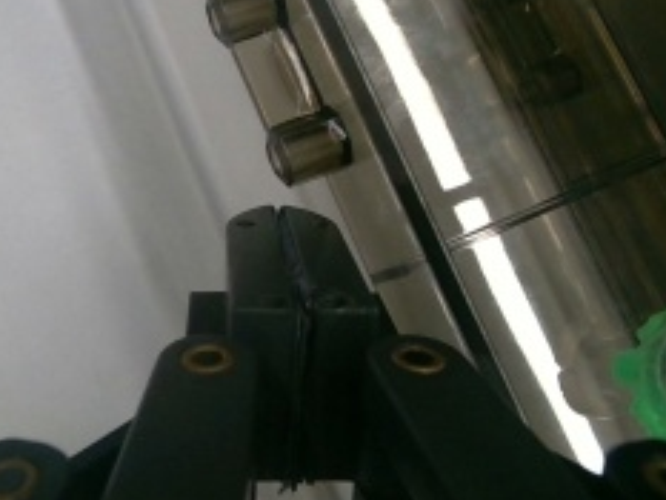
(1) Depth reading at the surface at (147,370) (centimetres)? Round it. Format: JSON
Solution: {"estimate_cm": 13}
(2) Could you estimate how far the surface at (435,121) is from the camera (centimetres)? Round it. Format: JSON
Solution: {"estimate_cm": 16}
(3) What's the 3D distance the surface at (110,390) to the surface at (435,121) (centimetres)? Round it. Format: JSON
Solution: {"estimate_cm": 10}
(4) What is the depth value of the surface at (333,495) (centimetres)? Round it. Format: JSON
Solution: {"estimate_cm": 13}
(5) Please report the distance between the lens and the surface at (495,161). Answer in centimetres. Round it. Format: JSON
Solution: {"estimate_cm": 16}
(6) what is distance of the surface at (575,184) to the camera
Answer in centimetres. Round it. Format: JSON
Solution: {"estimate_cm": 16}
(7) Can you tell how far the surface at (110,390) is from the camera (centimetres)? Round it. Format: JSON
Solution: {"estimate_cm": 12}
